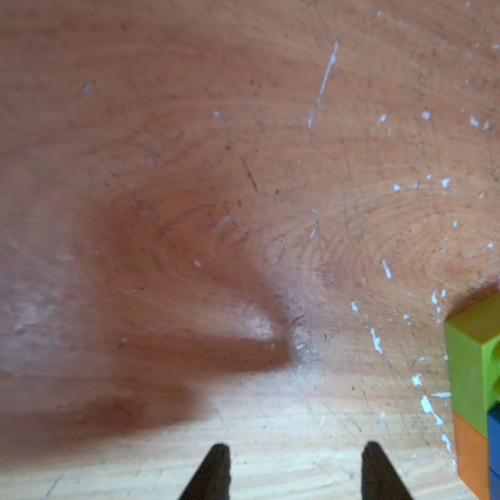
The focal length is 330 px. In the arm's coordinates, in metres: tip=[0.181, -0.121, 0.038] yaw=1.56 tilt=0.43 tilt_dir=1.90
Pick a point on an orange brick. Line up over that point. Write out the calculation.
Orange brick: pixel (470, 463)
Spot straight below the gripper: (266, 404)
Gap right in the image ≈ 0.101 m
Gap up in the image ≈ -0.057 m
Image right, in the arm's axes = (cos(yaw), sin(yaw)) = (cos(1.56), sin(1.56)) = (0.011, 1.000)
Image up, in the arm's axes = (-sin(yaw), cos(yaw)) = (-1.000, 0.011)
Move = gap right × image right + gap up × image up = 0.101 × (0.011, 1.000) + (-0.057) × (-1.000, 0.011) = (0.058, 0.100) m
New position = tip + move = (0.181, -0.121) + (0.058, 0.100) = (0.239, -0.021) m
Distance to move = √(0.058² + 0.100²) = 0.116 m
Lined up already (within 0.02 m)? 0.116 ≥ 0.02, so no
